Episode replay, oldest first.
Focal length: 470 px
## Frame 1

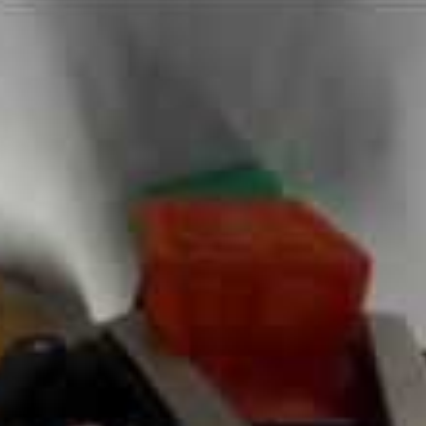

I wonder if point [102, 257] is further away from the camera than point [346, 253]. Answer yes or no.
yes
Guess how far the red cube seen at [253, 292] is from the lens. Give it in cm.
10.9 cm
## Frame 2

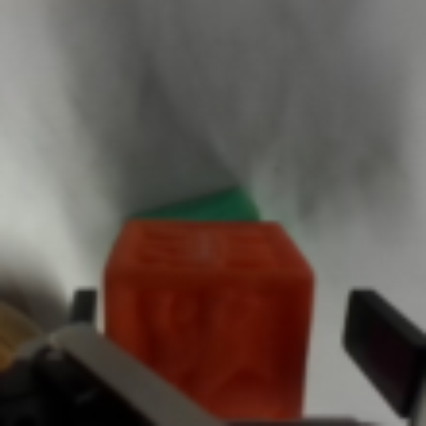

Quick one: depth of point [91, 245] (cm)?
21.6 cm
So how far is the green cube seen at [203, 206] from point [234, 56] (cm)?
6.5 cm
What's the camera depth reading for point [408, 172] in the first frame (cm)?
21.9 cm
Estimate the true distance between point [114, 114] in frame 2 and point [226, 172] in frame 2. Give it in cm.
5.6 cm
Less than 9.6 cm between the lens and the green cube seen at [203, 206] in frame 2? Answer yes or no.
no
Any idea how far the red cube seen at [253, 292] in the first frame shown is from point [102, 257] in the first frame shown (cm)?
12.3 cm
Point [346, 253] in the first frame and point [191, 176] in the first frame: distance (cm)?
10.9 cm
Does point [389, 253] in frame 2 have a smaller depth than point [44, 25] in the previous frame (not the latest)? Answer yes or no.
no
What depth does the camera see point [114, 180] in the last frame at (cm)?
21.1 cm
